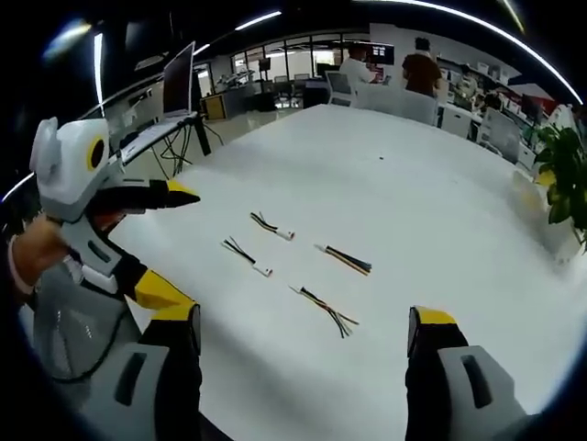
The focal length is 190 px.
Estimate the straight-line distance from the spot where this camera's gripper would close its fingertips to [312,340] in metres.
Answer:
0.09

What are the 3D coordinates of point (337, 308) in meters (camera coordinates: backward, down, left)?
(-0.206, 0.097, -0.044)

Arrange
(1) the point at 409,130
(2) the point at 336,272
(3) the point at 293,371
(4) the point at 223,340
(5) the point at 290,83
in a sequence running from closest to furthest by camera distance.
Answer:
1. (3) the point at 293,371
2. (4) the point at 223,340
3. (2) the point at 336,272
4. (1) the point at 409,130
5. (5) the point at 290,83

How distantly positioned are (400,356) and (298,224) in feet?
0.78

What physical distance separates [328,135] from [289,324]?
0.57 metres

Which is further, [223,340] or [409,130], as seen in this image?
[409,130]

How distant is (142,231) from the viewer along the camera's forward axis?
0.33m

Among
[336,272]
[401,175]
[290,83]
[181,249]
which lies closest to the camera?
[336,272]

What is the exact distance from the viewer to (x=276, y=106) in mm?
4580

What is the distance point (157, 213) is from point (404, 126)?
938 mm

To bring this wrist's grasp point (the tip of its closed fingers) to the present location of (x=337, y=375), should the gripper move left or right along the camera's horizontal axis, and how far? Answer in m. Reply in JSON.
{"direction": "right", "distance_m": 0.028}

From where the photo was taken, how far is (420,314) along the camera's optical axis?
3.26 inches

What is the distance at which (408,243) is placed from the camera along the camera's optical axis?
0.26 m

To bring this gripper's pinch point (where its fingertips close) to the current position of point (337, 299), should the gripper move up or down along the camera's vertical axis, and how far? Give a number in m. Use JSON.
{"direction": "down", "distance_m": 0.034}

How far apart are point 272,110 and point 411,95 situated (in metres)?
4.49

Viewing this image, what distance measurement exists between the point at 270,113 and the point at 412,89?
11.251 ft

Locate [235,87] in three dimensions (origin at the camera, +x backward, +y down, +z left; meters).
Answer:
(-4.350, -3.926, 1.857)

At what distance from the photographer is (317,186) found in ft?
1.23

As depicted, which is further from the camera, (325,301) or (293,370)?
(325,301)

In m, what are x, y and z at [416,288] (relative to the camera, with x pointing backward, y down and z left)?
(-0.208, 0.084, -0.151)

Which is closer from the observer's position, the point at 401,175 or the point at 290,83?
the point at 401,175

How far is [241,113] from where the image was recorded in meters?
4.58

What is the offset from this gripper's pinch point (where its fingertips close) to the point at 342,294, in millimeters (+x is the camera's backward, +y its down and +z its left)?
(-91, 29, -40)

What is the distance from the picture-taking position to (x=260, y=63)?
3.59 m

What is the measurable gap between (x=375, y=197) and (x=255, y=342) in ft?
1.00

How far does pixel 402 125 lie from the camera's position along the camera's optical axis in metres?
0.69

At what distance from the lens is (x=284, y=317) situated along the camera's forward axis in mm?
203
